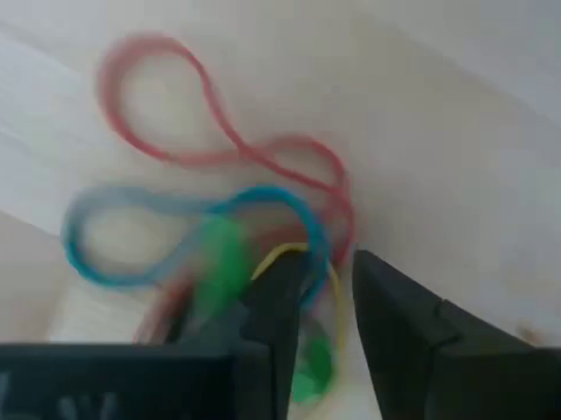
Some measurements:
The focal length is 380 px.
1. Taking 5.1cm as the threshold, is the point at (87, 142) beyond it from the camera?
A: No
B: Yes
B
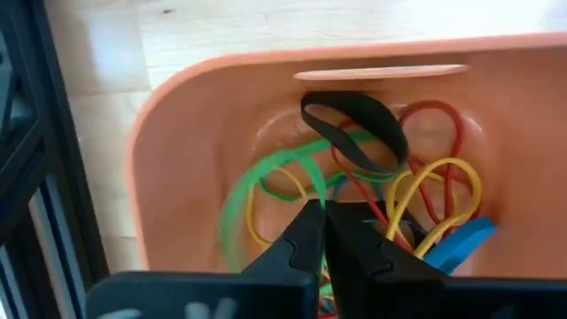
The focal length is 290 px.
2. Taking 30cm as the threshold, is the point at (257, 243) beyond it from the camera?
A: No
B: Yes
A
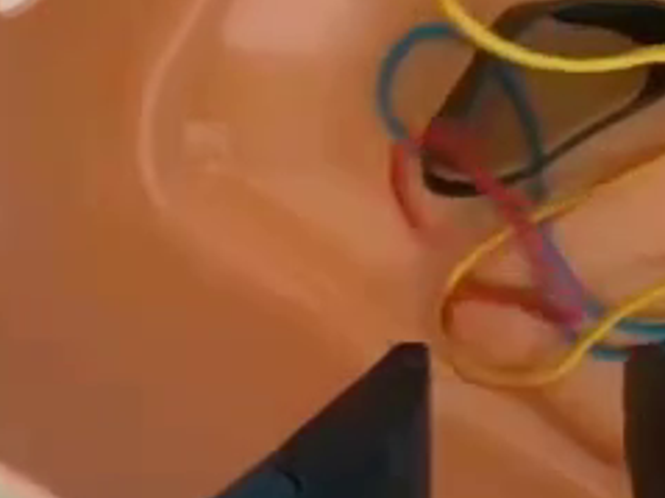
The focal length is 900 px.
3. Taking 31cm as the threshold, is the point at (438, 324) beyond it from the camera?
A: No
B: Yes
A
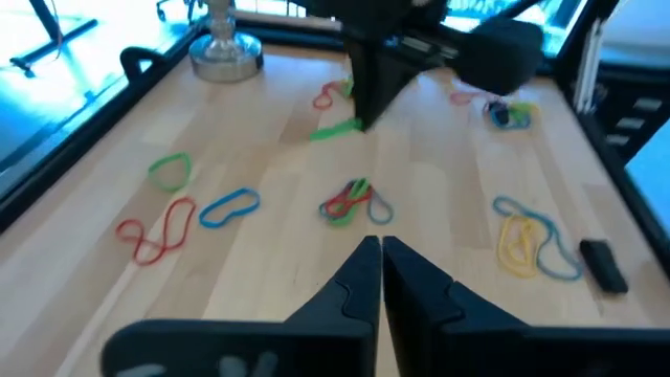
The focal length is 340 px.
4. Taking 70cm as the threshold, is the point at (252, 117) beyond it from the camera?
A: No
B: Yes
A
